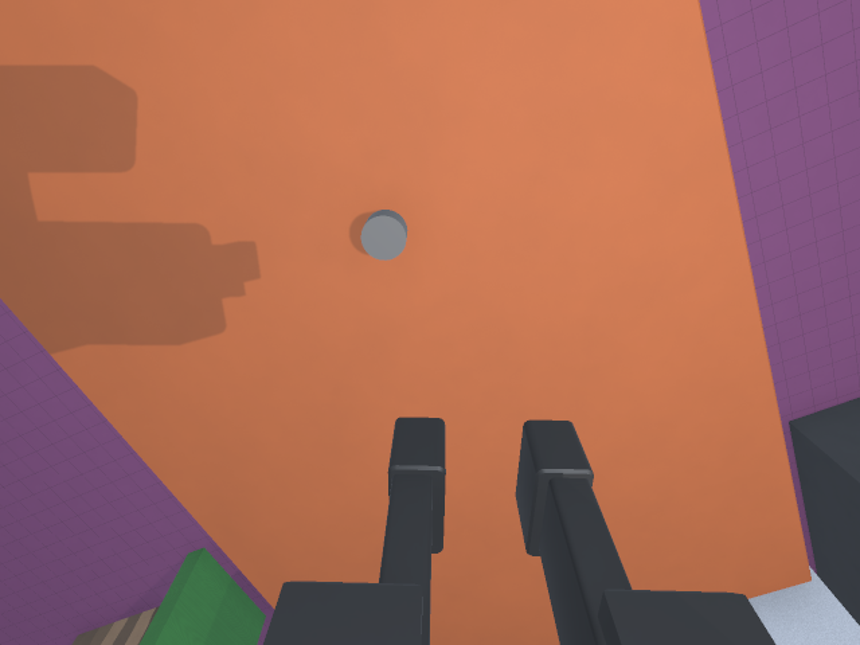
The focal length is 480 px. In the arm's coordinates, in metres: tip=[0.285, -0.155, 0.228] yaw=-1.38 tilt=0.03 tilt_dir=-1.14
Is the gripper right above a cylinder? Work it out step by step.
Cylinder: at (384, 234)
Spot straight below the gripper: (442, 214)
Gap right in the image: about -0.039 m
Gap up in the image: about -0.010 m
Image right, in the arm's axes = (cos(yaw), sin(yaw)) = (cos(-1.38), sin(-1.38)) = (0.190, -0.982)
Image up, in the arm's axes = (-sin(yaw), cos(yaw)) = (0.982, 0.190)
Move = gap right * image right + gap up * image up = -0.039 * (0.190, -0.982) + (-0.010) * (0.982, 0.190) = (-0.017, 0.036) m
New position = tip + move = (0.285, -0.155) + (-0.017, 0.036) = (0.268, -0.119) m
Length of the move = sqrt((-0.017)^2 + 0.036^2) = 0.040 m
Lined up (within 0.02 m)? 0.040 >= 0.02, so no
